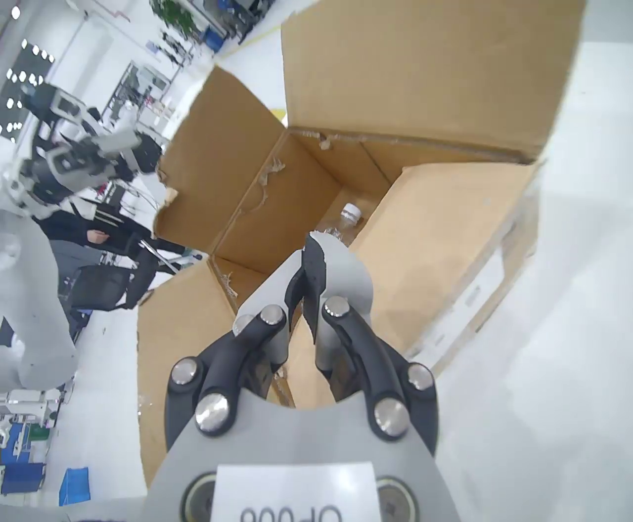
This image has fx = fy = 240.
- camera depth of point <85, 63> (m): 4.49
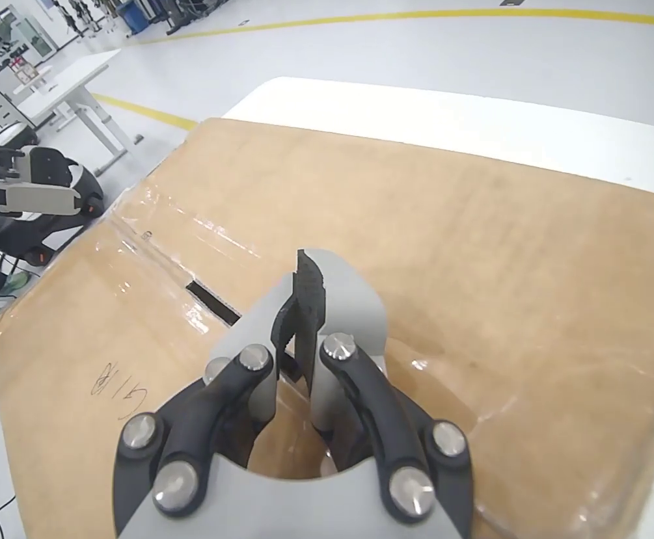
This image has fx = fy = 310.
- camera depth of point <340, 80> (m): 1.83
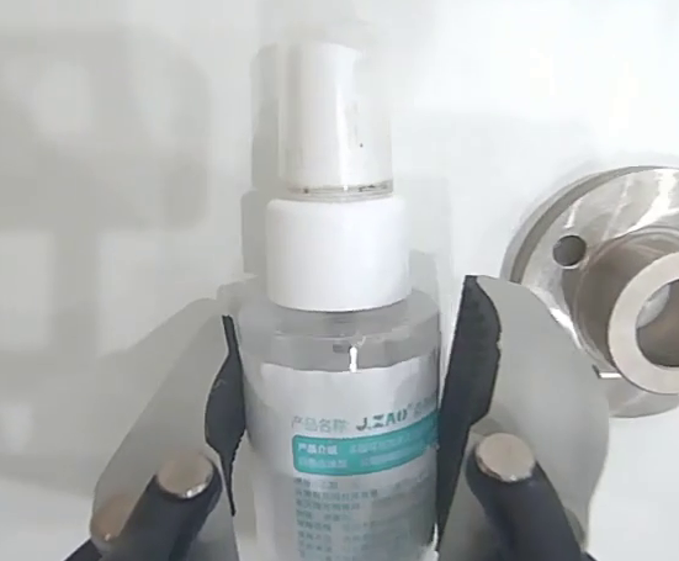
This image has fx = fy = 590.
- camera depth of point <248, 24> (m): 0.12
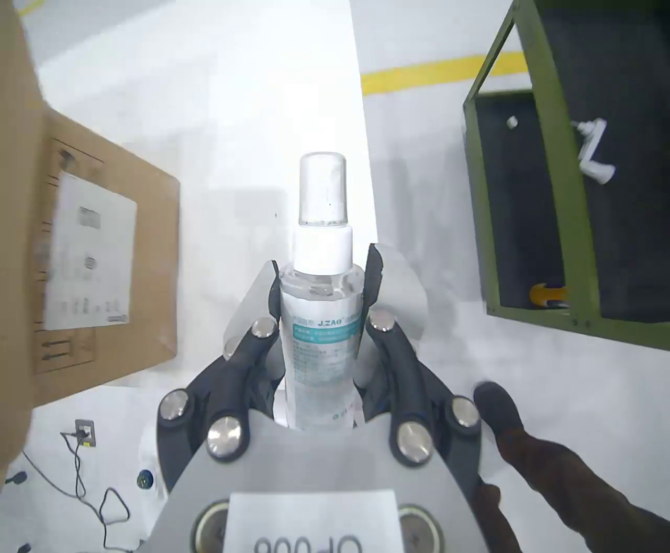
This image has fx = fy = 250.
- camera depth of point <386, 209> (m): 0.90
